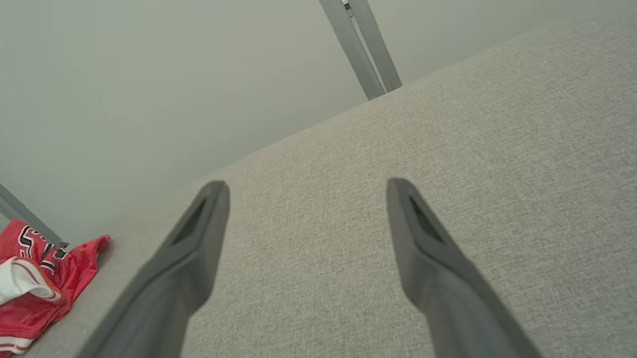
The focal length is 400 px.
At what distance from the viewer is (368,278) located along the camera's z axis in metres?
0.270

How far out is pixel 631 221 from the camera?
218 mm

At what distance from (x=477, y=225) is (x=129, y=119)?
2.690 feet

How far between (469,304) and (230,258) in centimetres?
31.1

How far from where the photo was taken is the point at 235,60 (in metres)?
0.779

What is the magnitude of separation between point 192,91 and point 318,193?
55.8 cm

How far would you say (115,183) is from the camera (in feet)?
3.190

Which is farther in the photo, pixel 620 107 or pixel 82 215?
pixel 82 215

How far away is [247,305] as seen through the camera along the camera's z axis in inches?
12.07

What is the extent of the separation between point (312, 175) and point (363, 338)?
19.4 centimetres

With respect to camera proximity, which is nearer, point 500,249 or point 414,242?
point 414,242

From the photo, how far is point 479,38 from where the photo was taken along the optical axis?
73.2cm

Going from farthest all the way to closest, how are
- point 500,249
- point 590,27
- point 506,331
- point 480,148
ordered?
point 590,27 → point 480,148 → point 500,249 → point 506,331

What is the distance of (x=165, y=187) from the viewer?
970 millimetres

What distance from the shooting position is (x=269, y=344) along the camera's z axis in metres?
0.270

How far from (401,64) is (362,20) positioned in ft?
0.378

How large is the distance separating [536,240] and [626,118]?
0.116 m

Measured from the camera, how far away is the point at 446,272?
0.267ft

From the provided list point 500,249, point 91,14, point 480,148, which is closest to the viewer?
point 500,249

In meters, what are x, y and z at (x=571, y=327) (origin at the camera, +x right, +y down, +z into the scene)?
(0.120, 0.071, 0.197)

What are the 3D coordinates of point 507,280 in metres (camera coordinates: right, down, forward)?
(0.104, 0.056, 0.227)

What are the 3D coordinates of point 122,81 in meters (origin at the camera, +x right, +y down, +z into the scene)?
(-0.419, -0.209, 0.814)

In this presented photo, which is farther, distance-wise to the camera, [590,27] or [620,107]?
[590,27]
